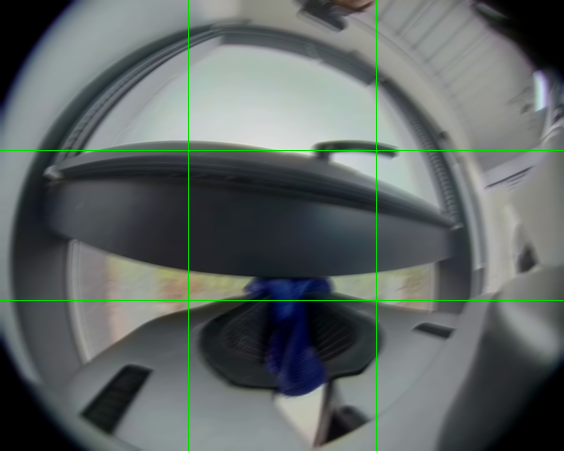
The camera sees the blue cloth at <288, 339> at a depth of 8.9 centimetres.
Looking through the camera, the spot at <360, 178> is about 10.3 centimetres away.
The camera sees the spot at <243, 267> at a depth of 8.7 centimetres.
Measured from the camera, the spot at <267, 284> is 9.2 centimetres away.
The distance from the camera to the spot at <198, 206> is 7.2 centimetres.
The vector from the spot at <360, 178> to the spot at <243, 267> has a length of 11.8 centimetres.
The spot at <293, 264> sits 9.2 centimetres from the camera.
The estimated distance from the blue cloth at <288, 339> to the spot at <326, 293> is 5.3 centimetres.
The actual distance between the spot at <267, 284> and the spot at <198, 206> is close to 7.1 centimetres.
